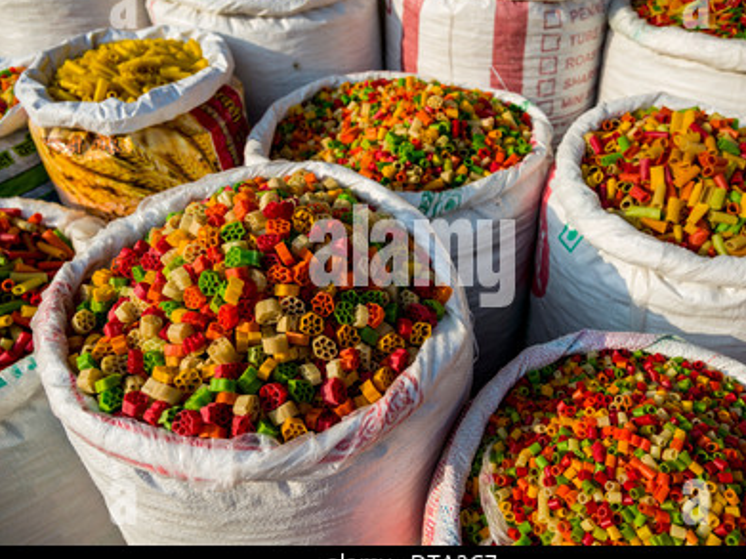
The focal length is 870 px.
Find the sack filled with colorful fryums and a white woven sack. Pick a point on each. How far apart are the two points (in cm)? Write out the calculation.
Sack filled with colorful fryums: pixel (260, 361), depth ~ 95.8 cm
White woven sack: pixel (256, 468), depth ~ 89.4 cm
Difference in the image plane ~ 10.4 cm
Depth difference = 95.8 - 89.4 = 6.4 cm
Straight-line distance = sqrt(difference in the image plane**2 + depth difference**2) = sqrt(10.4**2 + 6.4**2) = 12.2 cm
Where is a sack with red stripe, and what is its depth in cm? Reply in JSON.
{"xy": [138, 128], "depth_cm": 129.4}
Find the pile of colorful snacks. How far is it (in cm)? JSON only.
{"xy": [248, 319], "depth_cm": 97.3}
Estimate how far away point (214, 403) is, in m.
0.93
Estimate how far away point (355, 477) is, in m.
0.98
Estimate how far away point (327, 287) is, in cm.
100.5
